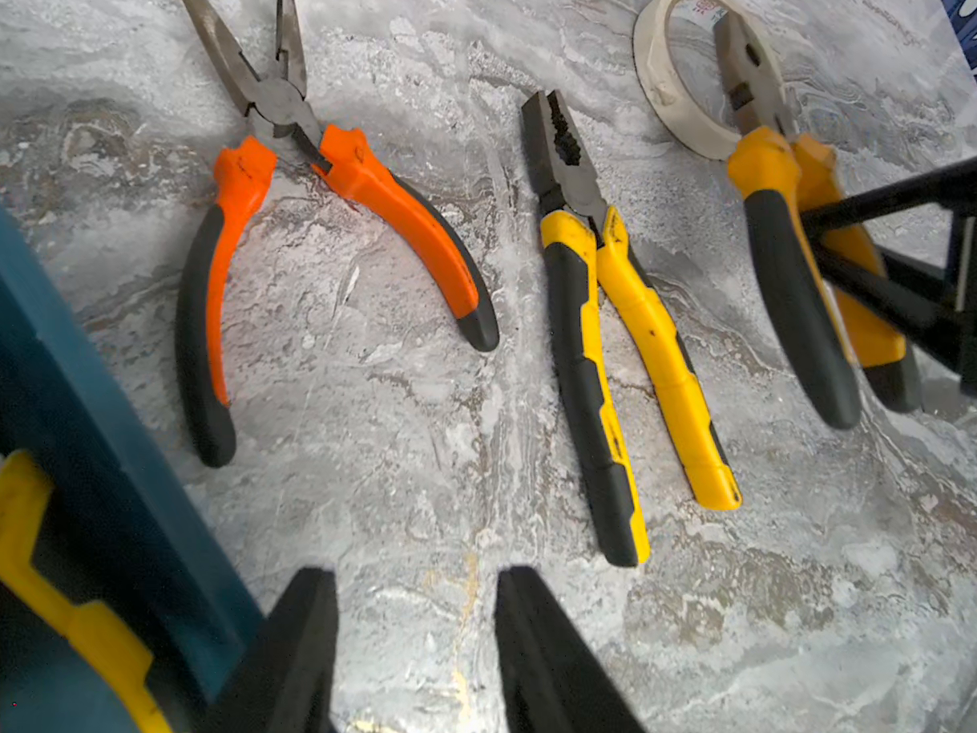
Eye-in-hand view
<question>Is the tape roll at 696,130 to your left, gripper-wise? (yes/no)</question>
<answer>no</answer>
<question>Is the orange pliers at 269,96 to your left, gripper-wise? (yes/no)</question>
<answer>yes</answer>
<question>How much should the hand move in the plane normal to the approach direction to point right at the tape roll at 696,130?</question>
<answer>141 millimeters right, 37 millimeters up</answer>
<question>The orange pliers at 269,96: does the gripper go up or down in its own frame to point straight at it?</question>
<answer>up</answer>
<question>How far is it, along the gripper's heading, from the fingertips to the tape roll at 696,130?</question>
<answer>approx. 214 millimeters</answer>
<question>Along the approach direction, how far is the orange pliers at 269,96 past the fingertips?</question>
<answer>approx. 121 millimeters</answer>
